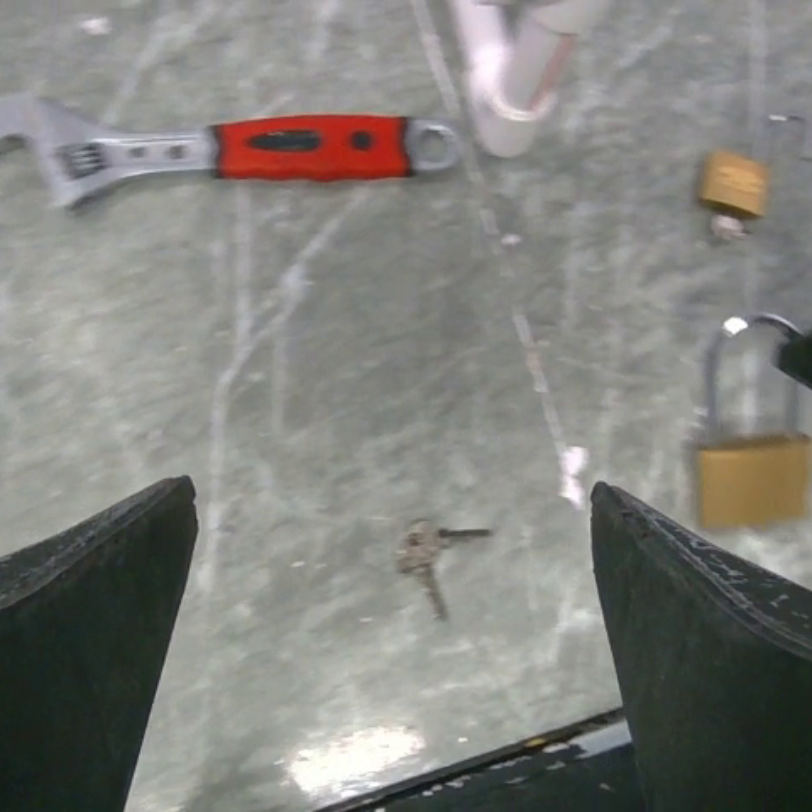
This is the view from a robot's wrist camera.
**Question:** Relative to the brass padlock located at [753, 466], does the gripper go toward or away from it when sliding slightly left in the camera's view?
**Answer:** away from

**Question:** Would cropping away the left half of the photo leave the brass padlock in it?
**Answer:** yes

